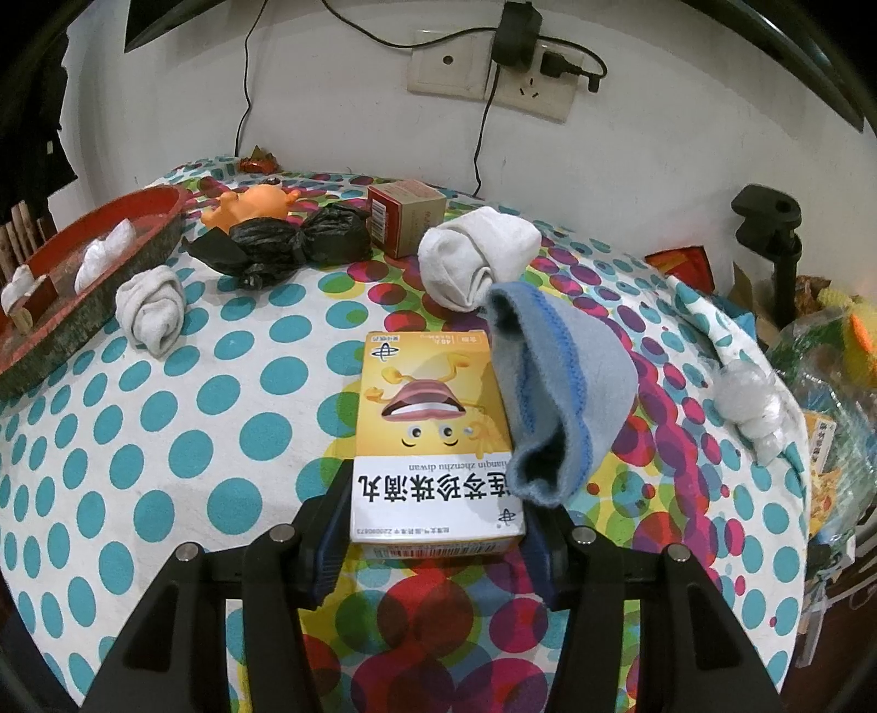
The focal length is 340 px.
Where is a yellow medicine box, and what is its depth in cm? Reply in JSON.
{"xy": [433, 433], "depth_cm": 10.7}
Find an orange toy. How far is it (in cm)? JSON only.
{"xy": [252, 205], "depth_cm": 19.6}
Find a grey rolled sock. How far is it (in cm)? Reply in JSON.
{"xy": [151, 307], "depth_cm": 14.0}
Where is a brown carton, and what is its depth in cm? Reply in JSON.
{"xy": [406, 216], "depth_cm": 20.7}
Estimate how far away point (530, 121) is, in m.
0.253
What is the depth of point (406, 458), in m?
0.101
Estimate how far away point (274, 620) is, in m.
0.047
